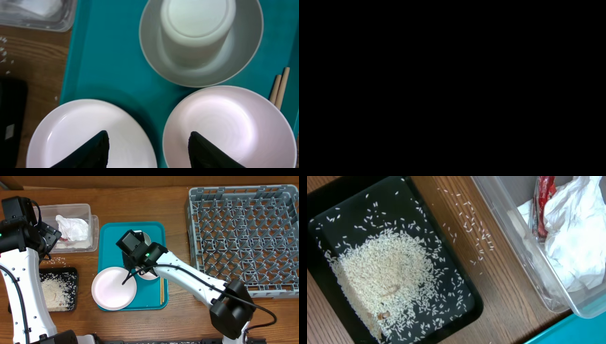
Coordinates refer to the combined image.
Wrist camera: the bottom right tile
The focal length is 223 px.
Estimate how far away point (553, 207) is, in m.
0.34
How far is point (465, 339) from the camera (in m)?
0.36
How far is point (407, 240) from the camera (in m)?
0.35
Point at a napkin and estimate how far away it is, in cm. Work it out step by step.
Pixel: (581, 233)
Edge pixels: (568, 182), (590, 288)
Apparent size = √((590 - 568)² + (288 - 182)²) = 108 px
Actual size ≈ 16.5 cm
Distance from the camera = focal length · actual size / apparent size = 223 · 16.5 / 108 = 34.1 cm
